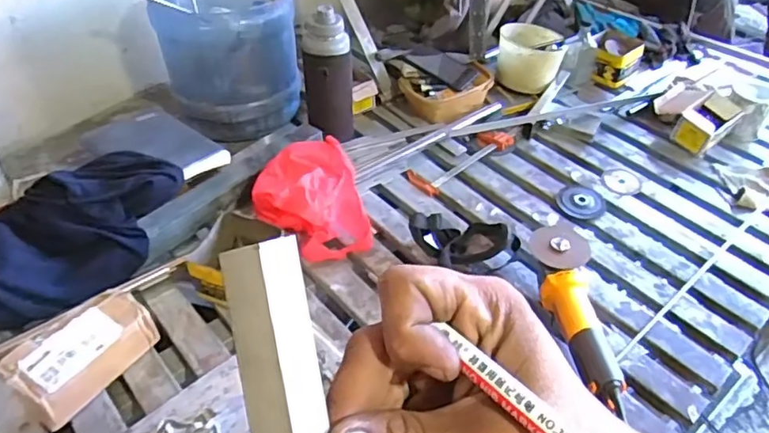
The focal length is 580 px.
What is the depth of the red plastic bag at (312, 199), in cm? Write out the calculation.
Edges: (293, 142), (327, 261)
Actual span ~ 22.1 cm
Span in pixels = sqrt((327 - 293)**2 + (261 - 142)**2) = 124 px
Depth = focal length * actual span / span in pixels = 580 * 22.1 / 124 = 103.4 cm
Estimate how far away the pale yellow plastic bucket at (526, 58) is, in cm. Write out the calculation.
Edges: (531, 24), (531, 95)
Actual span ~ 17.5 cm
Span in pixels = 95 - 24 = 71 px
Depth = focal length * actual span / span in pixels = 580 * 17.5 / 71 = 143.0 cm
